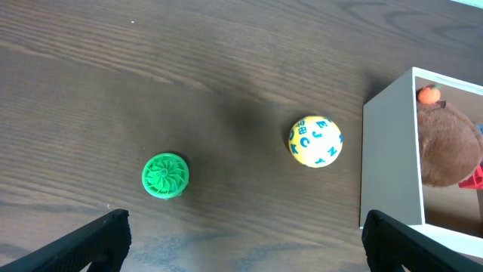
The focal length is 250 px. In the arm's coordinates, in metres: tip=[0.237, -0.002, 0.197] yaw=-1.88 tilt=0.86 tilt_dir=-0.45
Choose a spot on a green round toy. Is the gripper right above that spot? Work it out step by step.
Green round toy: at (165, 175)
Where the gripper would land: (212, 232)
Offset right in the image ≈ -0.058 m
Offset up in the image ≈ 0.059 m
Image right, in the arm's axes = (cos(yaw), sin(yaw)) = (cos(-1.88), sin(-1.88)) = (-0.304, -0.953)
Image up, in the arm's axes = (-sin(yaw), cos(yaw)) = (0.953, -0.304)
Move = offset right * image right + offset up * image up = -0.058 * (-0.304, -0.953) + 0.059 * (0.953, -0.304) = (0.074, 0.037) m
Target = tip + move = (0.237, -0.002) + (0.074, 0.037) = (0.311, 0.035) m
Length of the move = sqrt(0.074^2 + 0.037^2) = 0.083 m
Lined up (within 0.02 m)? 0.083 >= 0.02, so no
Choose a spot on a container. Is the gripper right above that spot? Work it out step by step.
Container: at (389, 162)
Where the gripper would land: (212, 232)
Offset right in the image ≈ 0.200 m
Offset up in the image ≈ 0.080 m
Image right, in the arm's axes = (cos(yaw), sin(yaw)) = (cos(-1.88), sin(-1.88)) = (-0.304, -0.953)
Image up, in the arm's axes = (-sin(yaw), cos(yaw)) = (0.953, -0.304)
Move = offset right * image right + offset up * image up = 0.200 * (-0.304, -0.953) + 0.080 * (0.953, -0.304) = (0.015, -0.215) m
Target = tip + move = (0.237, -0.002) + (0.015, -0.215) = (0.252, -0.217) m
Length of the move = sqrt(0.015^2 + (-0.215)^2) = 0.216 m
Lined up (within 0.02 m)? 0.216 >= 0.02, so no
